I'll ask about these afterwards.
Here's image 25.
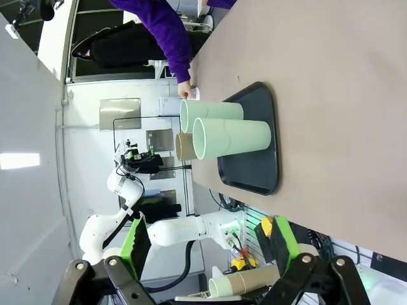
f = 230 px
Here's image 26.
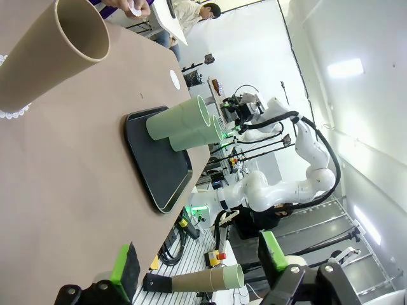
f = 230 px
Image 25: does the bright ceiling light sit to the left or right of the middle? Left.
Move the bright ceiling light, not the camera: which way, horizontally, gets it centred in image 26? Left.
